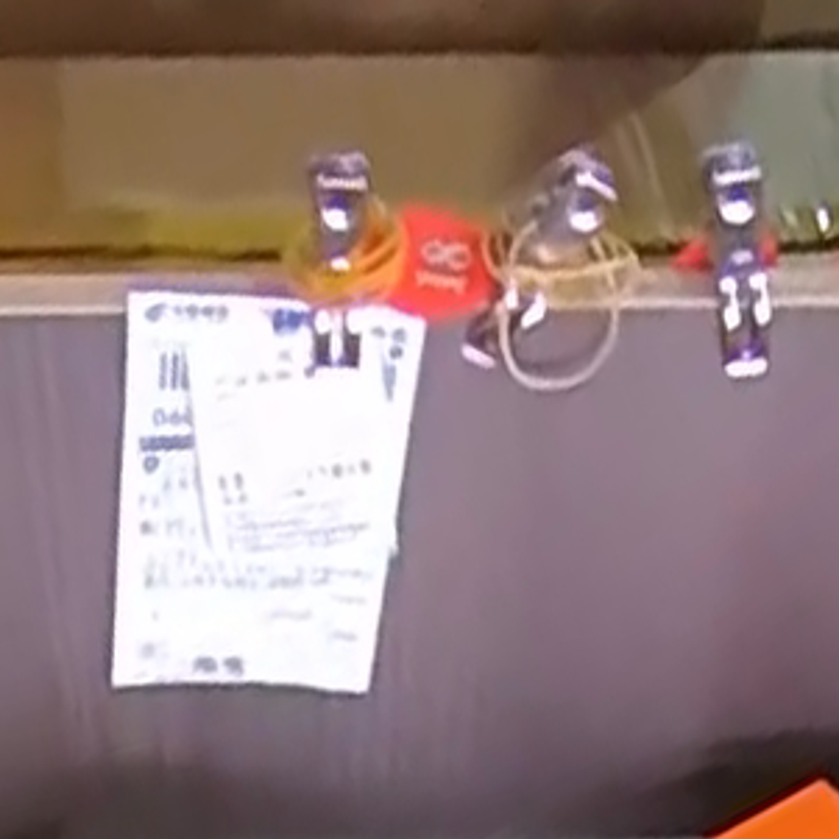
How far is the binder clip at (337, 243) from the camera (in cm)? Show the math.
Edges: (342, 151), (341, 364)
Physical size ~ 5.3 cm
Apparent size = sqrt((342 - 341)**2 + (364 - 151)**2) = 213 px
Focal length ~ 1880 px
Depth = focal length * physical size / apparent size = 1880 * 5.3 / 213 = 46.8 cm
